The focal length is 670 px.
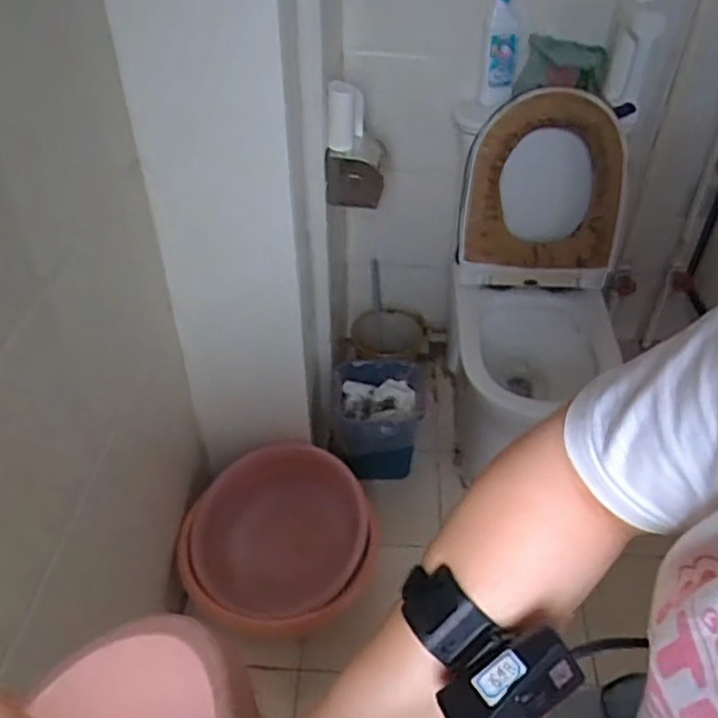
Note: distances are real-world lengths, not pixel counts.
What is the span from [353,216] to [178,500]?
2.806 ft

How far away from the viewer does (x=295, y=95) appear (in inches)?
48.20

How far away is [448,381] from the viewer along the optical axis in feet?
6.68

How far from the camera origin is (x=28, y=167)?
1.16 meters

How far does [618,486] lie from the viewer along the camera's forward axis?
341mm

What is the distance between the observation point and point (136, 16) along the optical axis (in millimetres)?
1179

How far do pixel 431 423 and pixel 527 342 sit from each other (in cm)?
36.5

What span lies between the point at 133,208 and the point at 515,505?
106.4 centimetres

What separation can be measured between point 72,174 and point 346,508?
0.86m

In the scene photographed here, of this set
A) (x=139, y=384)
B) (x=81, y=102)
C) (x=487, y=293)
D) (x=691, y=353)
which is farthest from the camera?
(x=487, y=293)

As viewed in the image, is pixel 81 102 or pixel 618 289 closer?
pixel 81 102

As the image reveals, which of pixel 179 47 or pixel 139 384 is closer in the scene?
pixel 179 47

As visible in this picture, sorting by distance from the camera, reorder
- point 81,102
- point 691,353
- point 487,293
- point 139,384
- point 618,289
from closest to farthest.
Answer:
point 691,353 < point 81,102 < point 139,384 < point 487,293 < point 618,289

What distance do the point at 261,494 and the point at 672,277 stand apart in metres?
1.29

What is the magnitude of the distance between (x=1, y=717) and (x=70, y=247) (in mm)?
1094

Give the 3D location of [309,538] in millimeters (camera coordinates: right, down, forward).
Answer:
(-106, 379, 1428)

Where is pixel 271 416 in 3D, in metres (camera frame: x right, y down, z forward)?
(-0.209, 0.137, 1.612)

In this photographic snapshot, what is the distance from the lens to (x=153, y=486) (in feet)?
4.64

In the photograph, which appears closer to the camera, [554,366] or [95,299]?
[95,299]

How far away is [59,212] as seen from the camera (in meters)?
1.21

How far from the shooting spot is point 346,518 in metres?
1.47

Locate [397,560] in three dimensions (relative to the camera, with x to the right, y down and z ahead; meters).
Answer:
(0.082, 0.435, 1.459)

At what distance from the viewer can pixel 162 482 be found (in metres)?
1.46
